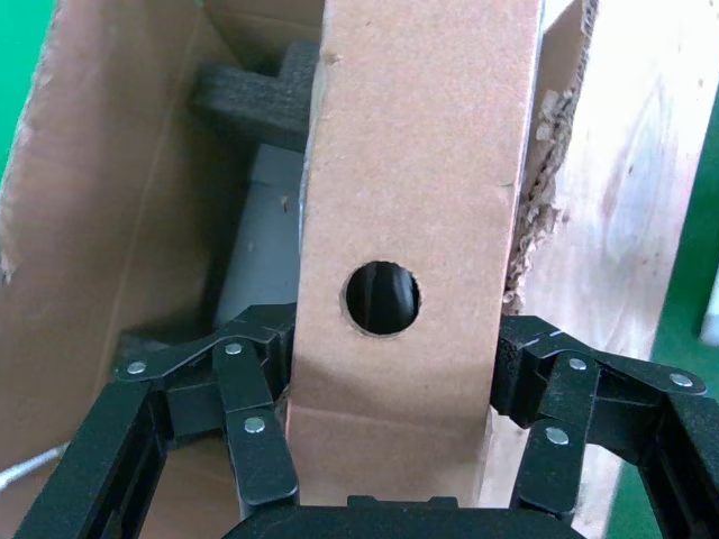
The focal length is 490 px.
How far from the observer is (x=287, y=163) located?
0.482 meters

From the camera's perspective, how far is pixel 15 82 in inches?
22.21

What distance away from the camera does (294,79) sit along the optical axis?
391 millimetres

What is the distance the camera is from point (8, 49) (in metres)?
0.563
